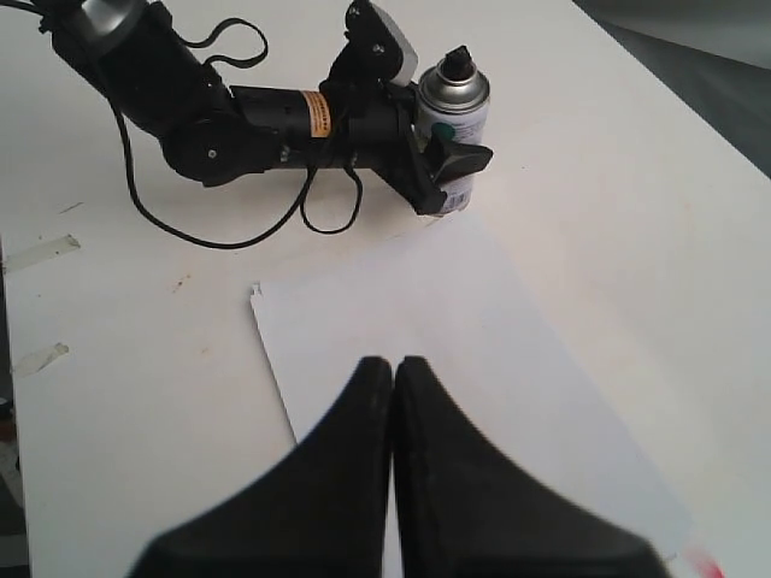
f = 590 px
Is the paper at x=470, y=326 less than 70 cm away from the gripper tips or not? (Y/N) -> Y
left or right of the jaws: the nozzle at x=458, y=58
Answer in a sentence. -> For alignment with the nozzle at x=458, y=58, the direction of travel is right.
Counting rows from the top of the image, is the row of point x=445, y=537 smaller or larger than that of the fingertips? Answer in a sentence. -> The row number is larger for point x=445, y=537.
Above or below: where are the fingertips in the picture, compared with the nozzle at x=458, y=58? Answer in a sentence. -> The fingertips appear below the nozzle at x=458, y=58 in the picture.
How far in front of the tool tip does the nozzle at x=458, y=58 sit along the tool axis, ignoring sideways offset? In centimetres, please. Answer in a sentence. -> The fingertips would come level with the nozzle at x=458, y=58 after a forward move of 38.8 cm.
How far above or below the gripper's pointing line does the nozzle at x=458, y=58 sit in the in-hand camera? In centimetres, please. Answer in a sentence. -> Aligning the fingers with the nozzle at x=458, y=58, as seen in the wrist camera, takes a vertical move of 6.3 cm up.
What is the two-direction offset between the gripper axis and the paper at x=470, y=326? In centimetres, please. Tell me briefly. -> Shift 7.4 cm right and 14.7 cm down.
